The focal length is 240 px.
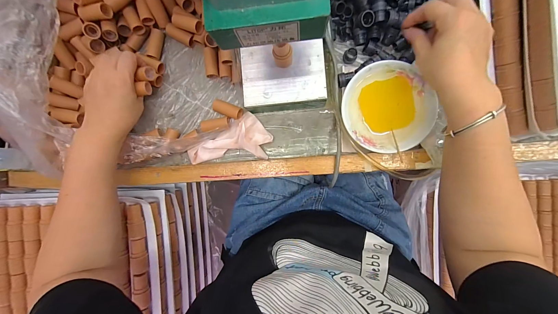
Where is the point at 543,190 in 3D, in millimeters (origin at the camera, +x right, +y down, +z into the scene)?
(599, 76, 540)

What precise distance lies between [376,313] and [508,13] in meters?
0.391

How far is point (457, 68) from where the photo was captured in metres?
0.257

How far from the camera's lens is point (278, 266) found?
29.0 cm

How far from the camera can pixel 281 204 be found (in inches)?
17.68

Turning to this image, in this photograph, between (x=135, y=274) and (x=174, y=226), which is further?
(x=174, y=226)

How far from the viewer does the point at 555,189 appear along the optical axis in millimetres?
538

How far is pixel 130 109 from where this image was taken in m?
0.345

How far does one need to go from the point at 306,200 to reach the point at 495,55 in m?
0.354

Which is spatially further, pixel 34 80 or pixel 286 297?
pixel 34 80

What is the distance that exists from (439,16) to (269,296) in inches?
13.76

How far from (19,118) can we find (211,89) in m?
0.245

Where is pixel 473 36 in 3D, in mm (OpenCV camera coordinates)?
(201, -125, 246)

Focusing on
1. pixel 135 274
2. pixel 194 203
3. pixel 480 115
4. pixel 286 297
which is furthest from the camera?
pixel 194 203

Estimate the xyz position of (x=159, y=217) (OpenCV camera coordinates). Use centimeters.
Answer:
(-21.1, 10.6, 42.0)

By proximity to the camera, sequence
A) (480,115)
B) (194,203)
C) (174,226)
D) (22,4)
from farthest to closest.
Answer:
1. (194,203)
2. (174,226)
3. (22,4)
4. (480,115)

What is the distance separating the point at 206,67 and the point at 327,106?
0.679 ft

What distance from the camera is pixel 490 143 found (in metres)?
0.258

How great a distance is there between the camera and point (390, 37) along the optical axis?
366 mm

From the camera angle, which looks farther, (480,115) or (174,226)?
(174,226)

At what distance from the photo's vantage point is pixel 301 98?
0.341 m

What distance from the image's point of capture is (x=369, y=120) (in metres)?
0.367

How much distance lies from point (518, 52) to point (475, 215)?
0.731 ft
